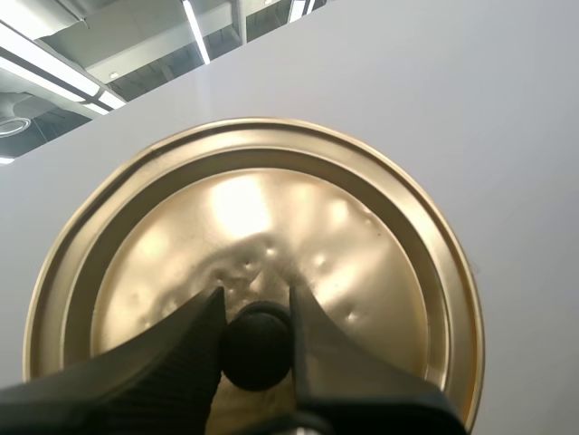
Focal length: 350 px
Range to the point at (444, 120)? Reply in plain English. The z-distance from the camera to the point at (444, 120) is 276 millimetres.
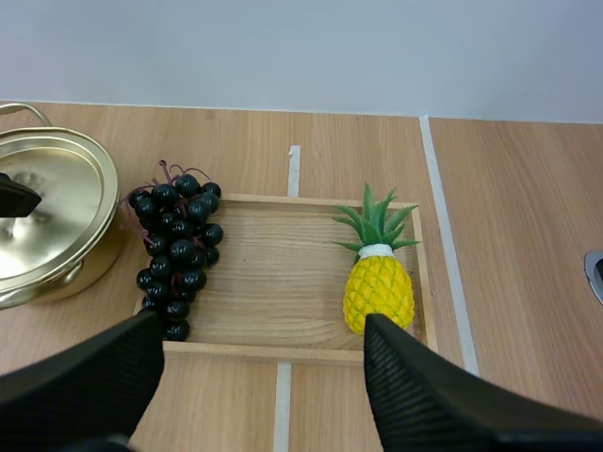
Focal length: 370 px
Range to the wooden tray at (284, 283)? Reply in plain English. The z-distance from the camera to the wooden tray at (284, 283) is 349 millimetres.
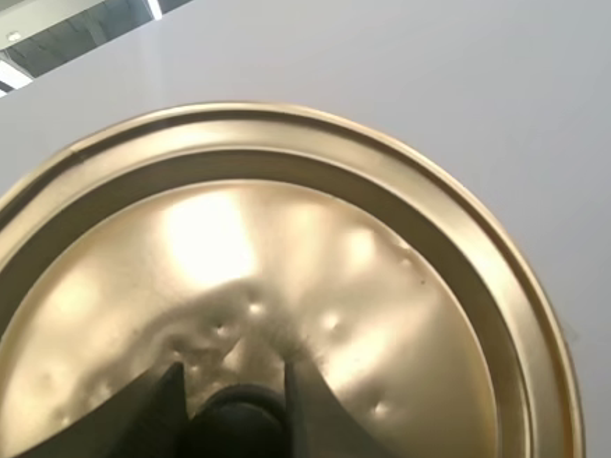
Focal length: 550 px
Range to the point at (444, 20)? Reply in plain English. The z-distance from the camera to the point at (444, 20) is 292 millimetres.
